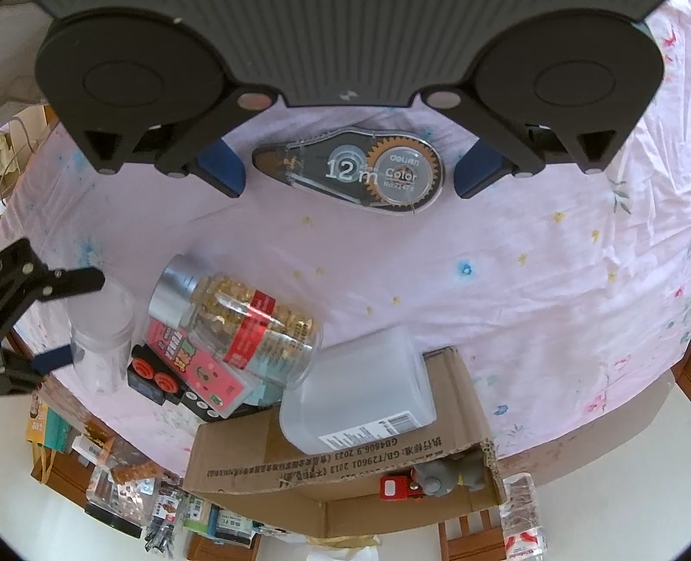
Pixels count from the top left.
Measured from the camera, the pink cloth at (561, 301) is 0.185 metres away.
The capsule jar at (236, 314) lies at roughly 0.150 metres from the camera.
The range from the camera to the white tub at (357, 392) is 0.164 metres.
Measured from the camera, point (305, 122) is 0.135 metres away.
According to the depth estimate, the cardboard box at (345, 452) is 0.180 metres from the camera.
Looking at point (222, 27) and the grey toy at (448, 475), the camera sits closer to point (222, 27).
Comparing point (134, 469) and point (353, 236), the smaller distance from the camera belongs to point (353, 236).
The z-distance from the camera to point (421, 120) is 0.133 metres.
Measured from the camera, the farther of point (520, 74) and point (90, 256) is point (90, 256).
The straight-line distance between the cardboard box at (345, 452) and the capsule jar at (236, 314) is 0.111 metres.
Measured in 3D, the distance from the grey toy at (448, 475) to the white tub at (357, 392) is 0.179 metres.
